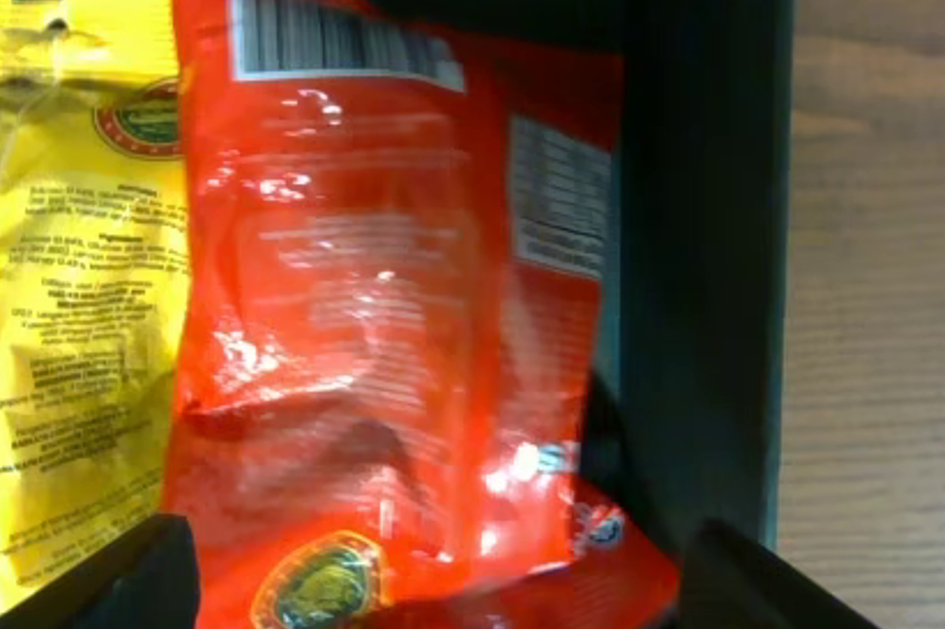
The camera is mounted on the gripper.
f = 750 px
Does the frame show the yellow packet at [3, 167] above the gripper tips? yes
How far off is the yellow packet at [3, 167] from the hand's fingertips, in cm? 11.8 cm
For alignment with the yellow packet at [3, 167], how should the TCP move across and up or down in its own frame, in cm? 8.6 cm to the left, then 2.8 cm up
